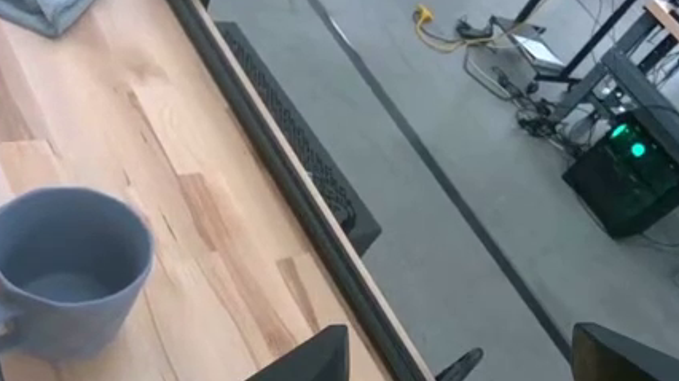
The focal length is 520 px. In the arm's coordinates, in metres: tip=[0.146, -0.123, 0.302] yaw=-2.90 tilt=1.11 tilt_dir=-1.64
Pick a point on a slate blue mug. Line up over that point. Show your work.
Slate blue mug: pixel (67, 247)
Where the gripper would land: below the picture
Gap right in the picture: about -0.117 m
Gap up in the picture: about 0.169 m
Picture right, in the arm's axes = (cos(yaw), sin(yaw)) = (cos(-2.90), sin(-2.90)) = (-0.971, -0.239)
Picture up, in the arm's axes = (-sin(yaw), cos(yaw)) = (0.239, -0.971)
Move = gap right * picture right + gap up * picture up = -0.117 * (-0.971, -0.239) + 0.169 * (0.239, -0.971) = (0.154, -0.136) m
Target = tip + move = (0.146, -0.123) + (0.154, -0.136) = (0.300, -0.259) m
Distance to move = sqrt(0.154^2 + (-0.136)^2) = 0.205 m
Lined up before the move (within 0.02 m)? 0.205 >= 0.02, so no
